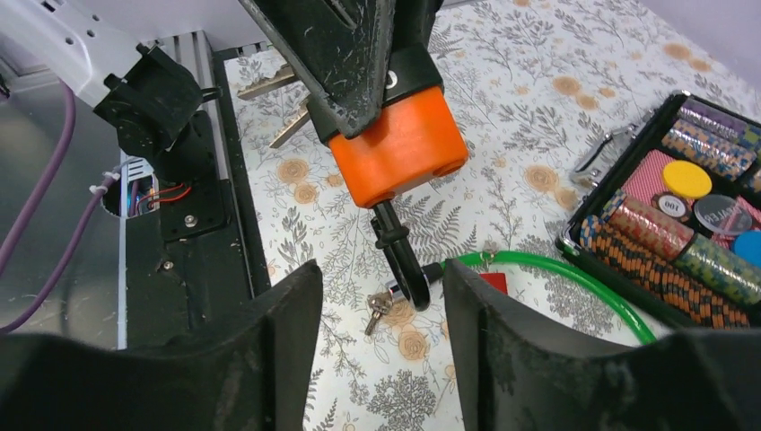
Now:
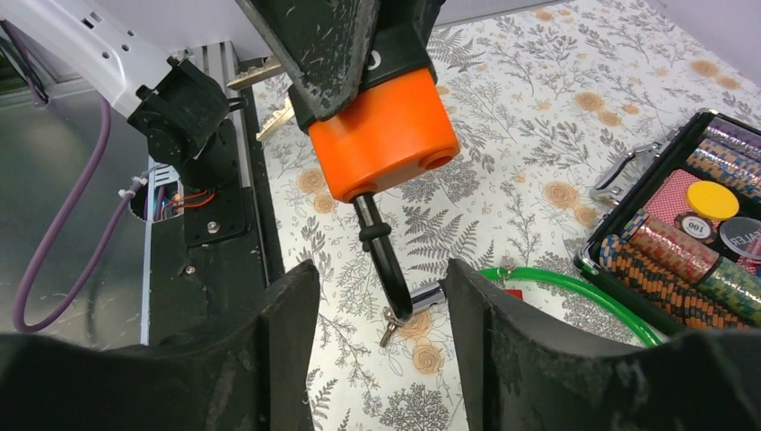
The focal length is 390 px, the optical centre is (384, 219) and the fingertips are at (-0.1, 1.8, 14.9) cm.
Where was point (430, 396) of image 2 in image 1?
[416, 382]
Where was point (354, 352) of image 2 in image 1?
[340, 341]
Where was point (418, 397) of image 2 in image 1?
[405, 383]
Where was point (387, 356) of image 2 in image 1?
[372, 344]
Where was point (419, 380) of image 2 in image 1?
[405, 366]
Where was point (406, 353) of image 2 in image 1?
[391, 340]
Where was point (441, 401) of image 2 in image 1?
[428, 387]
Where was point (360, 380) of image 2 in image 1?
[346, 369]
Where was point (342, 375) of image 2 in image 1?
[328, 365]
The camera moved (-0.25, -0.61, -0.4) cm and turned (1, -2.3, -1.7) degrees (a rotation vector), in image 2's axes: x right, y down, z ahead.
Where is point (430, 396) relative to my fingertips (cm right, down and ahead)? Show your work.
Match in image 1: (416, 382)
Lens distortion: small
Corrected for the turn = (416, 382) rotated by (-1, 2.3, 1.7) degrees = (427, 392)
Disparity in y = 392 − 396 = -4 px, too small to triangulate
Depth ≈ 34.9 cm
Right of the camera = (x − centre x) × depth / focal length = (430 − 384) × 34.9 / 390 = 4.1 cm
Down from the camera = (y − centre y) × depth / focal length = (396 − 219) × 34.9 / 390 = 15.8 cm
Offset = (right, down, depth) − fingertips = (4.1, 15.8, 34.9) − (-0.1, 1.8, 14.9) = (4.2, 14.0, 20.0) cm
If I closed now, would that point be between the fingertips? no
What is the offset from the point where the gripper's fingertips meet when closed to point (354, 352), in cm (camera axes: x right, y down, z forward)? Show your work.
Match in image 1: (340, 341)
Lens distortion: small
Corrected for the turn = (340, 341) rotated by (-1, 2.3, 1.7) degrees = (352, 347)
Disparity in y = 347 − 352 = -5 px, too small to triangulate
Depth ≈ 37.3 cm
Right of the camera = (x − centre x) × depth / focal length = (354 − 384) × 37.3 / 390 = -2.9 cm
Down from the camera = (y − centre y) × depth / focal length = (352 − 219) × 37.3 / 390 = 12.7 cm
Offset = (right, down, depth) − fingertips = (-2.9, 12.7, 37.3) − (-0.1, 1.8, 14.9) = (-2.8, 10.9, 22.4) cm
If I closed now, would that point be between the fingertips? no
